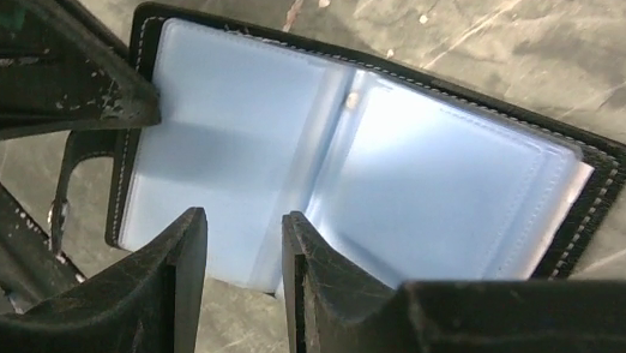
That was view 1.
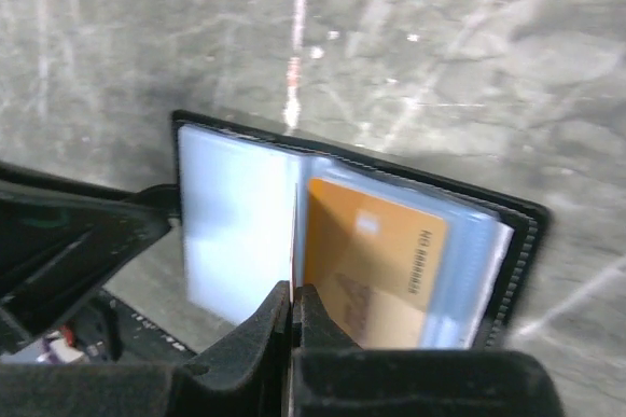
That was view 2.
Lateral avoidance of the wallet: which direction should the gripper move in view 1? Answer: left
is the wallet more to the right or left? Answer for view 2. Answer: right
